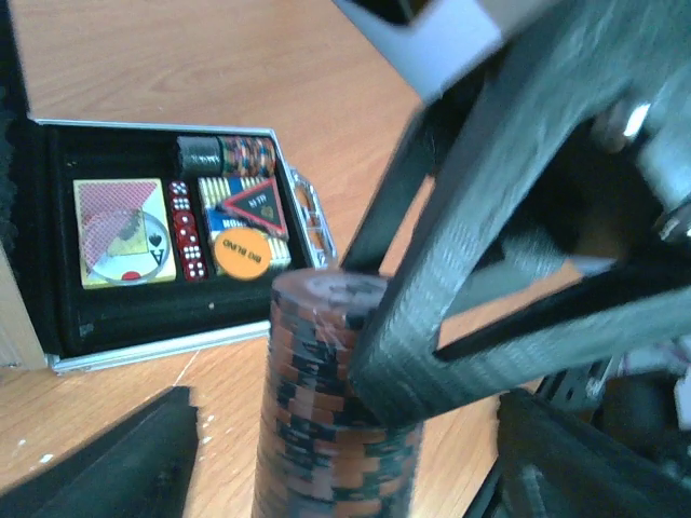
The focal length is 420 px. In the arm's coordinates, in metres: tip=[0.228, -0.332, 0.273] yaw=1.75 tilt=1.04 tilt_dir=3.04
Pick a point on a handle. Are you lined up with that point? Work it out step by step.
Handle: pixel (315, 226)
Where the gripper would land if lowered straight down: (348, 414)
Error right in the image ≈ 0.077 m, ignoring height (the point only appears left of the landing spot because of the viewpoint)
Error up in the image ≈ 0.237 m
Image right, in the arm's axes = (cos(yaw), sin(yaw)) = (cos(1.75), sin(1.75)) = (-0.178, 0.984)
Image up, in the arm's axes = (-sin(yaw), cos(yaw)) = (-0.984, -0.178)
Move = error right × image right + error up × image up = 0.077 × (-0.178, 0.984) + 0.237 × (-0.984, -0.178) = (-0.247, 0.034) m
Target = tip + move = (0.228, -0.332) + (-0.247, 0.034) = (-0.019, -0.298) m
Length of the move = √((-0.247)² + 0.034²) = 0.249 m
Lined up (within 0.02 m)? 0.249 ≥ 0.02, so no
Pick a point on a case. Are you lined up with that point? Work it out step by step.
Case: pixel (90, 329)
Where the gripper would land if lowered straight down: (348, 414)
Error right in the image ≈ -0.091 m
Error up in the image ≈ 0.091 m
Image right, in the arm's axes = (cos(yaw), sin(yaw)) = (cos(1.75), sin(1.75)) = (-0.178, 0.984)
Image up, in the arm's axes = (-sin(yaw), cos(yaw)) = (-0.984, -0.178)
Move = error right × image right + error up × image up = -0.091 × (-0.178, 0.984) + 0.091 × (-0.984, -0.178) = (-0.073, -0.106) m
Target = tip + move = (0.228, -0.332) + (-0.073, -0.106) = (0.155, -0.438) m
Length of the move = √((-0.073)² + (-0.106)²) = 0.129 m
Lined up (within 0.02 m)? 0.129 ≥ 0.02, so no
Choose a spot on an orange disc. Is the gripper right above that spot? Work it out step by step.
Orange disc: pixel (241, 247)
Where the gripper would land if lowered straight down: (348, 414)
Error right in the image ≈ 0.002 m
Error up in the image ≈ 0.174 m
Image right, in the arm's axes = (cos(yaw), sin(yaw)) = (cos(1.75), sin(1.75)) = (-0.178, 0.984)
Image up, in the arm's axes = (-sin(yaw), cos(yaw)) = (-0.984, -0.178)
Move = error right × image right + error up × image up = 0.002 × (-0.178, 0.984) + 0.174 × (-0.984, -0.178) = (-0.172, -0.029) m
Target = tip + move = (0.228, -0.332) + (-0.172, -0.029) = (0.056, -0.361) m
Length of the move = √((-0.172)² + (-0.029)²) = 0.174 m
Lined up (within 0.02 m)? 0.174 ≥ 0.02, so no
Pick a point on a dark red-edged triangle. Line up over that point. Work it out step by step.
Dark red-edged triangle: pixel (257, 204)
Where the gripper would land if lowered straight down: (348, 414)
Error right in the image ≈ 0.010 m, ignoring height (the point only appears left of the landing spot because of the viewpoint)
Error up in the image ≈ 0.218 m
Image right, in the arm's axes = (cos(yaw), sin(yaw)) = (cos(1.75), sin(1.75)) = (-0.178, 0.984)
Image up, in the arm's axes = (-sin(yaw), cos(yaw)) = (-0.984, -0.178)
Move = error right × image right + error up × image up = 0.010 × (-0.178, 0.984) + 0.218 × (-0.984, -0.178) = (-0.216, -0.029) m
Target = tip + move = (0.228, -0.332) + (-0.216, -0.029) = (0.012, -0.361) m
Length of the move = √((-0.216)² + (-0.029)²) = 0.218 m
Lined up to begin with (within 0.02 m)? 0.218 ≥ 0.02, so no
